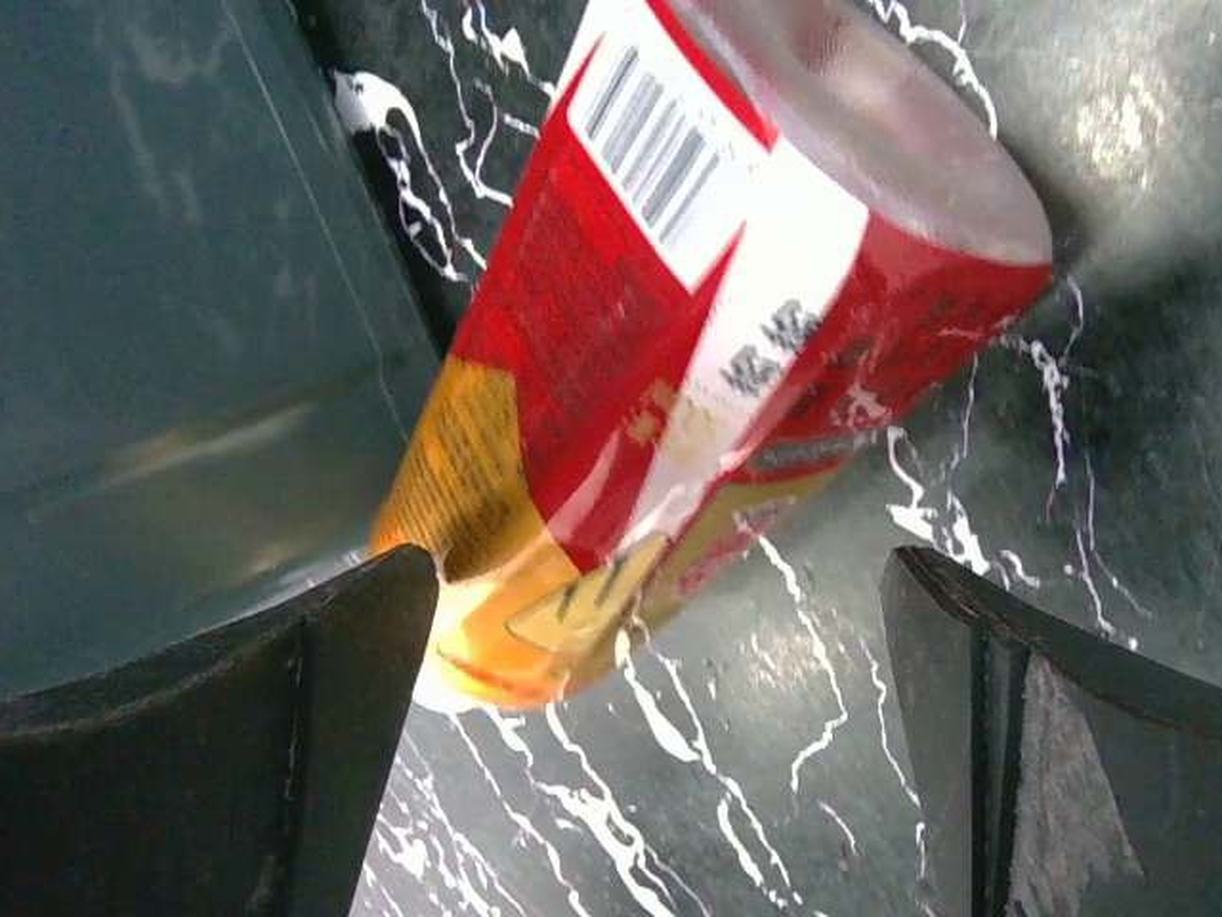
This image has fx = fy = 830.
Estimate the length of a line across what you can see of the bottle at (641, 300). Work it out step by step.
Real size: about 13.2 cm
Endpoints: (374, 531), (917, 62)
Size in the image = sqrt((917 - 374)^2 + (531 - 62)^2) = 718 px
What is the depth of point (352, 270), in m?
0.200
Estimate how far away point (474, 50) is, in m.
0.191
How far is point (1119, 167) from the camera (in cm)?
13.4
